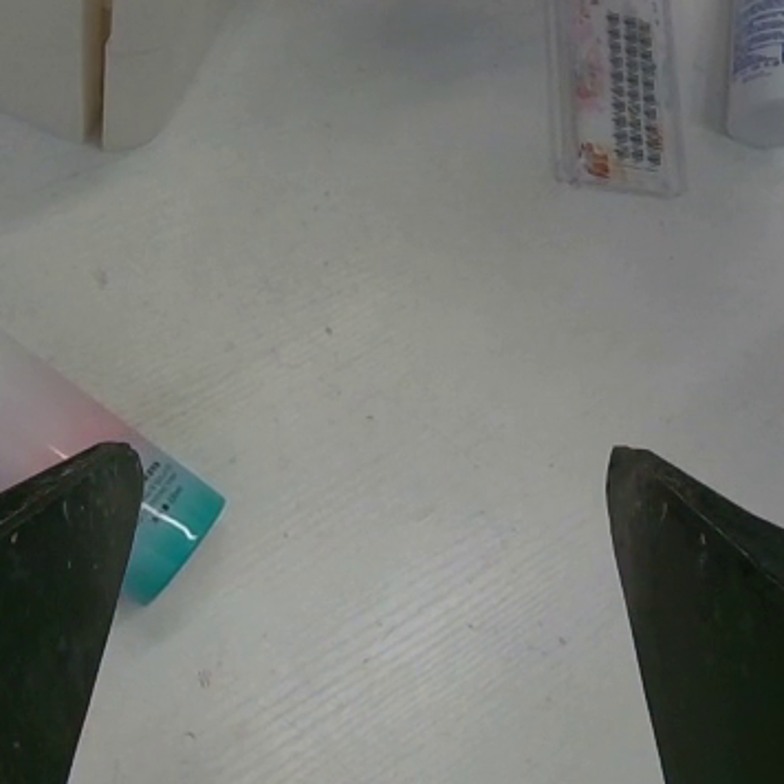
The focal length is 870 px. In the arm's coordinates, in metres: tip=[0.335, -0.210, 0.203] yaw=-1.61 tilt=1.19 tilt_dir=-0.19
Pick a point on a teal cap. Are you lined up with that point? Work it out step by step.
Teal cap: pixel (168, 538)
Spot straight below the gripper: (214, 546)
Offset right in the picture ≈ -0.020 m
Offset up in the picture ≈ -0.001 m
Picture right, in the arm's axes = (cos(yaw), sin(yaw)) = (cos(-1.61), sin(-1.61)) = (-0.039, -0.999)
Picture up, in the arm's axes = (-sin(yaw), cos(yaw)) = (0.999, -0.039)
Move = offset right · picture right + offset up · picture up = -0.020 · (-0.039, -0.999) + (-0.001) · (0.999, -0.039) = (0.000, 0.020) m
Target = tip + move = (0.335, -0.210) + (0.000, 0.020) = (0.335, -0.190) m
Length of the move = √(0.000² + 0.020²) = 0.02000 m
Lined up (within 0.02 m)? 0.02000 ≥ 0.02, so no
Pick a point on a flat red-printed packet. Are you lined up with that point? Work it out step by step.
Flat red-printed packet: pixel (615, 73)
Spot straight below the gripper: (214, 546)
Offset right in the picture ≈ 0.179 m
Offset up in the picture ≈ 0.234 m
Picture right, in the arm's axes = (cos(yaw), sin(yaw)) = (cos(-1.61), sin(-1.61)) = (-0.039, -0.999)
Picture up, in the arm's axes = (-sin(yaw), cos(yaw)) = (0.999, -0.039)
Move = offset right · picture right + offset up · picture up = 0.179 · (-0.039, -0.999) + 0.234 · (0.999, -0.039) = (0.227, -0.188) m
Target = tip + move = (0.335, -0.210) + (0.227, -0.188) = (0.562, -0.398) m
Length of the move = √(0.227² + (-0.188)²) = 0.295 m
Lined up (within 0.02 m)? 0.295 ≥ 0.02, so no
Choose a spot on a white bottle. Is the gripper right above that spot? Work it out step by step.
White bottle: pixel (776, 9)
Spot straight below the gripper: (214, 546)
Offset right in the picture ≈ 0.248 m
Offset up in the picture ≈ 0.262 m
Picture right, in the arm's axes = (cos(yaw), sin(yaw)) = (cos(-1.61), sin(-1.61)) = (-0.039, -0.999)
Picture up, in the arm's axes = (-sin(yaw), cos(yaw)) = (0.999, -0.039)
Move = offset right · picture right + offset up · picture up = 0.248 · (-0.039, -0.999) + 0.262 · (0.999, -0.039) = (0.252, -0.258) m
Target = tip + move = (0.335, -0.210) + (0.252, -0.258) = (0.587, -0.468) m
Length of the move = √(0.252² + (-0.258)²) = 0.361 m
Lined up (within 0.02 m)? 0.361 ≥ 0.02, so no
